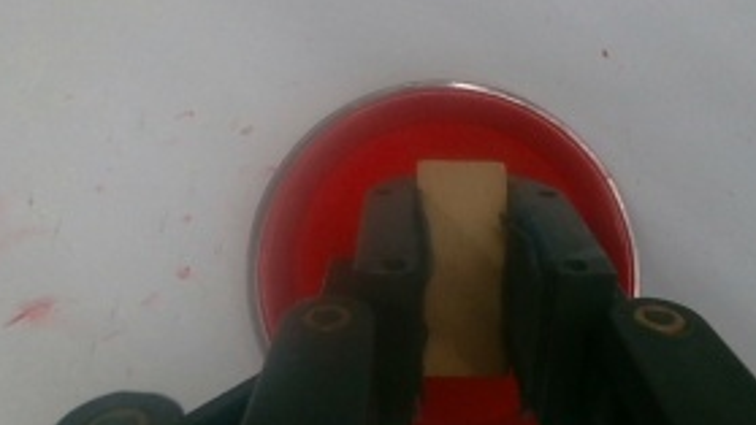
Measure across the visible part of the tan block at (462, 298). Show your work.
True size ~ 3.6 cm
Edge pixels: (462, 161), (462, 377)
Apparent size = 377 - 161 = 216 px
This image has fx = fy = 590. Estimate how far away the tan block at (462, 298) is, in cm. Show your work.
Depth = focal length * true size / apparent size = 590 * 3.6 / 216 = 9.8 cm
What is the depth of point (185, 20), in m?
0.141
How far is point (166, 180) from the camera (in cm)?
13.4
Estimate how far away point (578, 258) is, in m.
0.078
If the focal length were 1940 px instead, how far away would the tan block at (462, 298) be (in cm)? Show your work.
Depth = focal length * true size / apparent size = 1940 * 3.6 / 216 = 32.3 cm
